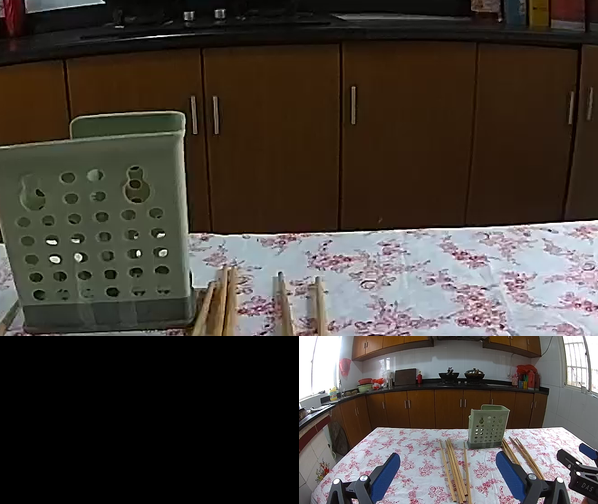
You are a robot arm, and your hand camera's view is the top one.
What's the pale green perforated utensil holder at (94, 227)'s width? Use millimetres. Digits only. 123
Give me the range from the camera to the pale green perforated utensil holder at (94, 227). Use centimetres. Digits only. 34.6
